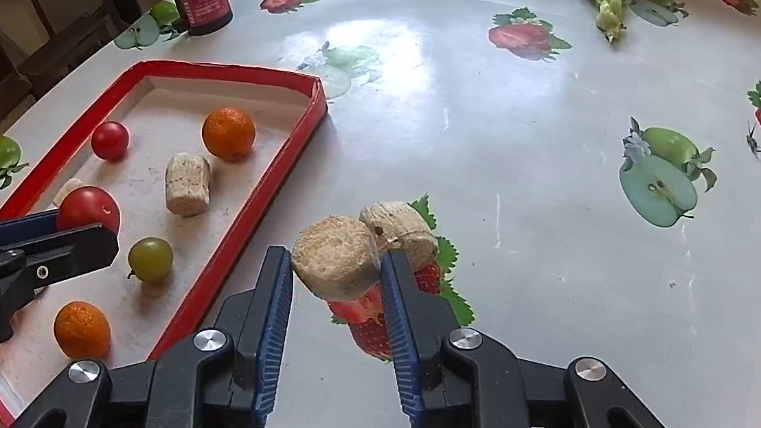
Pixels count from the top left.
If the image were rotated by two quarter turns, would the tray at (163, 101) sit on the right or left? right
Relative to the green fruit at (152, 255), is the camera's pointing error a rightward one? yes
